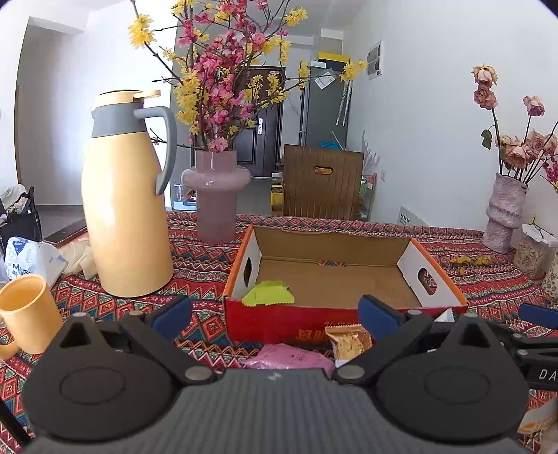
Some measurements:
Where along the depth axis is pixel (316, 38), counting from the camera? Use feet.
10.5
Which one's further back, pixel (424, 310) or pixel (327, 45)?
pixel (327, 45)
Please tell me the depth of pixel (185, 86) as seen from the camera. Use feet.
1.1
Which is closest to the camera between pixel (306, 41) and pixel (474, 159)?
pixel (474, 159)
